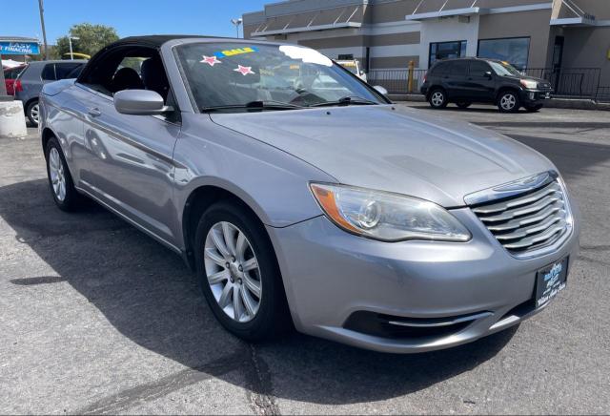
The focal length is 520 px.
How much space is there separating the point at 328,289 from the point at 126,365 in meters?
1.13

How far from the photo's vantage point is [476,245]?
2158mm

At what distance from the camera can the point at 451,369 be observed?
252cm

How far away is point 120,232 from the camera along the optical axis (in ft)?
15.0

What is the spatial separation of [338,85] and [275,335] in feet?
6.83

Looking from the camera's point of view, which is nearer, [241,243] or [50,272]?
[241,243]

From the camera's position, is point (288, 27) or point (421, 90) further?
point (288, 27)

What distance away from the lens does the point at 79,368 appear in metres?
2.54

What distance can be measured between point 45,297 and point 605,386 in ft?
10.5

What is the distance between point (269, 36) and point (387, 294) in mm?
34790

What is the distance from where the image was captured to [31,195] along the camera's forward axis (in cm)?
587

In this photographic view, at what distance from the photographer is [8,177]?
6.77 m

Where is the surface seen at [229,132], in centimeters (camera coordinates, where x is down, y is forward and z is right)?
(-41, 276, -41)

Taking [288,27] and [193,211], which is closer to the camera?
[193,211]

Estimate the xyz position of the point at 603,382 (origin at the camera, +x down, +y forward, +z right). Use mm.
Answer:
(820, 2432, 1408)

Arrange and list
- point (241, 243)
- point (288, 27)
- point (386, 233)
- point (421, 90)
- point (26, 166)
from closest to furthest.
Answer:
point (386, 233) < point (241, 243) < point (26, 166) < point (421, 90) < point (288, 27)

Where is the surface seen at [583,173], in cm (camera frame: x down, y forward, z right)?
(-48, 712, 385)

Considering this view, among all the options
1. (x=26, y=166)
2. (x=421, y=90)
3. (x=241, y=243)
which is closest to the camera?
(x=241, y=243)

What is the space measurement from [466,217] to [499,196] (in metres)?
0.24

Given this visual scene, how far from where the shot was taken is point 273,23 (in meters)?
34.2

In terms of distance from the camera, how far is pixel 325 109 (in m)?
3.31

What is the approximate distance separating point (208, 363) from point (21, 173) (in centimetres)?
579

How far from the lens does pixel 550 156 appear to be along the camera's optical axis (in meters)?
8.24
